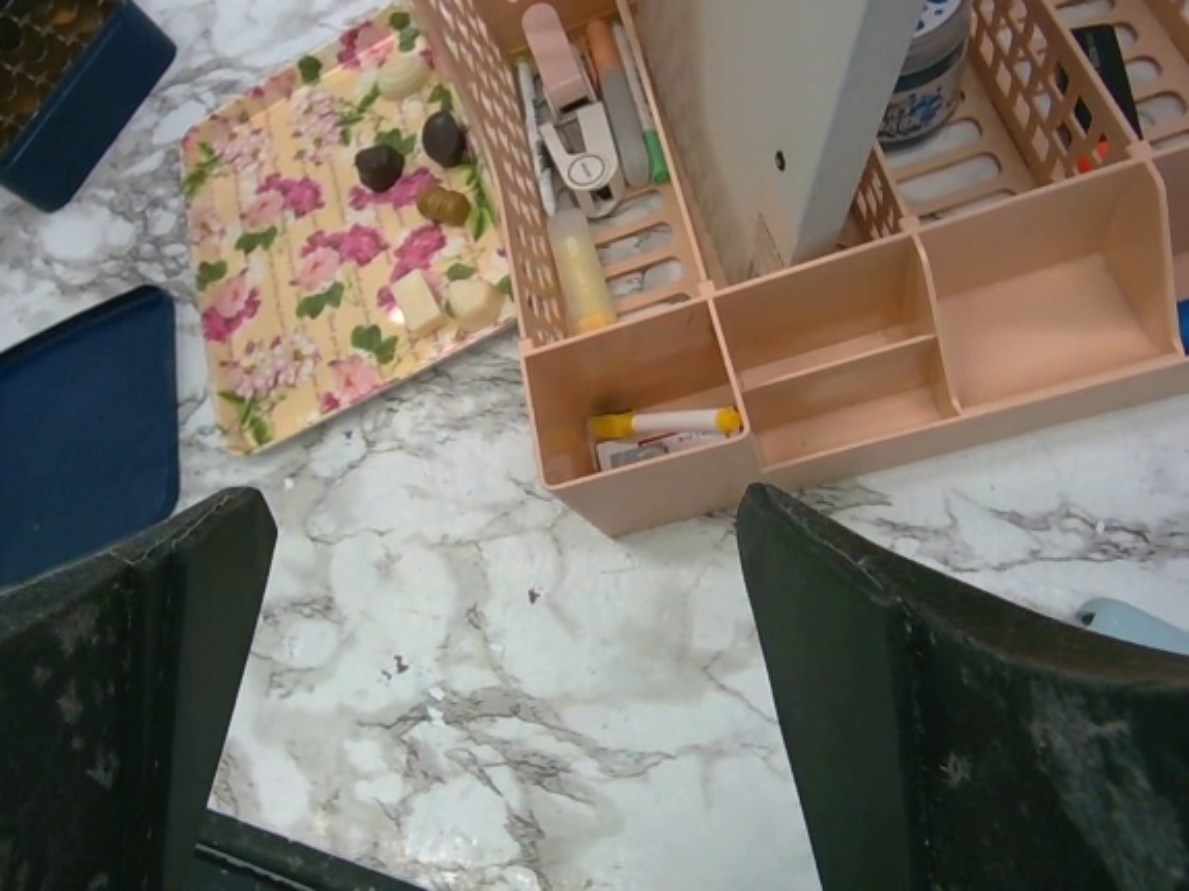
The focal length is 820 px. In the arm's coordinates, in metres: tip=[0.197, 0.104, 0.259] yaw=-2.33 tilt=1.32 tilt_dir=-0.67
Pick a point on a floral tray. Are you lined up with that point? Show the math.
Floral tray: at (299, 249)
Going straight down, the gripper lands at: (720, 660)
Error right in the picture ≈ -0.247 m
Error up in the picture ≈ 0.275 m
Picture right, in the arm's axes = (cos(yaw), sin(yaw)) = (cos(-2.33), sin(-2.33)) = (-0.688, -0.725)
Picture up, in the arm's axes = (-sin(yaw), cos(yaw)) = (0.725, -0.688)
Move = error right × picture right + error up × picture up = -0.247 × (-0.688, -0.725) + 0.275 × (0.725, -0.688) = (0.369, -0.010) m
Goal = tip + move = (0.197, 0.104) + (0.369, -0.010) = (0.566, 0.094) m
Length of the move = √(0.369² + (-0.010)²) = 0.369 m
Lined up (within 0.02 m)? 0.369 ≥ 0.02, so no
